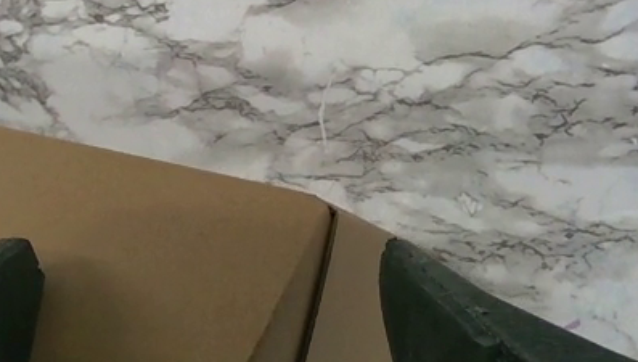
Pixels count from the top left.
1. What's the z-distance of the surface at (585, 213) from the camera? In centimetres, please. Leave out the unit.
31.5
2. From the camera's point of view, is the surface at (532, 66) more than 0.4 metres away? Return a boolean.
False
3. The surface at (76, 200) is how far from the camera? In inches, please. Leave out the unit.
6.4
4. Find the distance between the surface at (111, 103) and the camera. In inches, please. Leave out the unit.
15.4
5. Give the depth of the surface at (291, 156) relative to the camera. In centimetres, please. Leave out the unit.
35.5
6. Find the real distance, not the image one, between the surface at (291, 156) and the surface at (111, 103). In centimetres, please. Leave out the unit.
11.6
